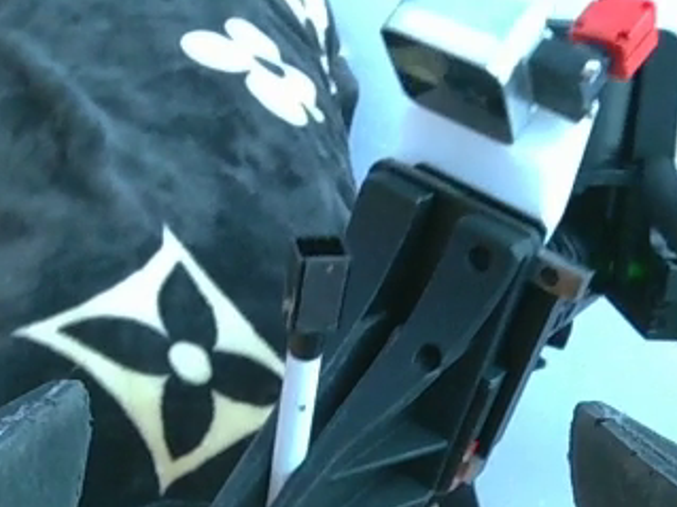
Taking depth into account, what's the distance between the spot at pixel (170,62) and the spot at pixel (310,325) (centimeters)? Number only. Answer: 38.9
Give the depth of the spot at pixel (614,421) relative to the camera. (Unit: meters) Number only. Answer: 0.128
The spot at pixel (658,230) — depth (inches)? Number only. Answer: 12.8
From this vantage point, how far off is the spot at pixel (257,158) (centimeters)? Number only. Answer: 51.8
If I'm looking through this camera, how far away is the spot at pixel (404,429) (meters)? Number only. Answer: 0.266
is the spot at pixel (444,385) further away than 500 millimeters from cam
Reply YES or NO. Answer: NO
